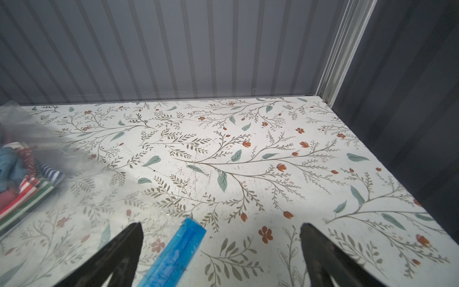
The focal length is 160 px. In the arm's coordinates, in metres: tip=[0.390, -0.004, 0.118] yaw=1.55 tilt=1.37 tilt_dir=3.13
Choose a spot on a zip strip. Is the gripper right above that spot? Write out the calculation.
Zip strip: at (179, 251)
Spot straight below the gripper: (224, 284)
Gap right in the picture ≈ -0.052 m
Gap up in the picture ≈ 0.027 m
Picture right, in the arm's axes = (cos(yaw), sin(yaw)) = (cos(1.55), sin(1.55)) = (0.021, 1.000)
Picture up, in the arm's axes = (-sin(yaw), cos(yaw)) = (-1.000, 0.021)
Move = gap right * picture right + gap up * picture up = -0.052 * (0.021, 1.000) + 0.027 * (-1.000, 0.021) = (-0.028, -0.051) m
Goal = tip + move = (0.390, -0.004) + (-0.028, -0.051) = (0.362, -0.055) m
Length of the move = sqrt((-0.028)^2 + (-0.051)^2) = 0.058 m
Lined up (within 0.02 m)? 0.058 >= 0.02, so no
